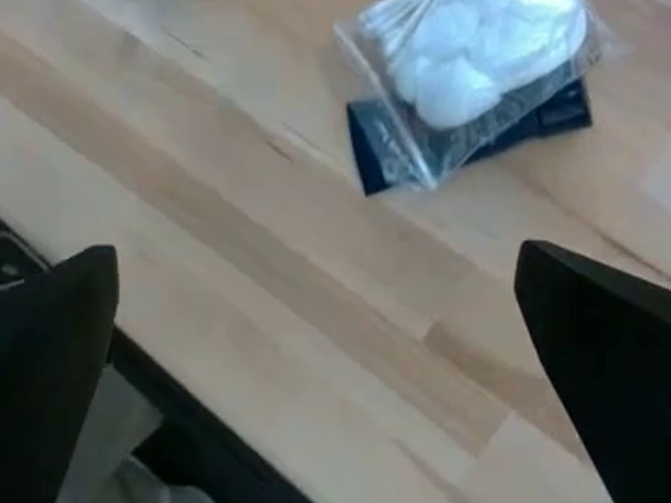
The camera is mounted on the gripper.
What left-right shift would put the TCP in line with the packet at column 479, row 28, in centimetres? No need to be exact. 7 cm right.
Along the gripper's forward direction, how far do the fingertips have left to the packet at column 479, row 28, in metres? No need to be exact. 0.15 m from the fingertips.
